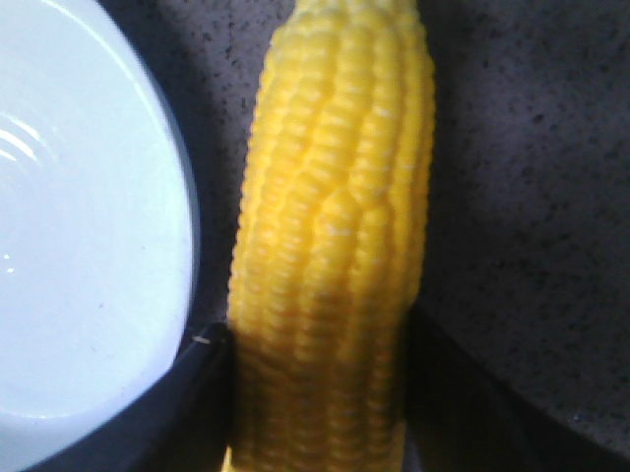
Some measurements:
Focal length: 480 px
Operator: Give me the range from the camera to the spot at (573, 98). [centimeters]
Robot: The spot at (573, 98) has a depth from the camera of 12.1cm.
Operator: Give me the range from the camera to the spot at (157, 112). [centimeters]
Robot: The distance between the lens and the spot at (157, 112) is 12.8cm.
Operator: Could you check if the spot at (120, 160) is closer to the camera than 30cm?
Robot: yes
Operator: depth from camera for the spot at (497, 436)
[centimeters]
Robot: The depth of the spot at (497, 436) is 6.8cm.
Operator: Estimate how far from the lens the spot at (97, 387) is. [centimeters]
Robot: The range from the camera to the spot at (97, 387) is 17.1cm.
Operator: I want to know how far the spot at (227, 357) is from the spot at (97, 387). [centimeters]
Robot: In the real scene, the spot at (227, 357) and the spot at (97, 387) are separated by 9.9cm, point to point.
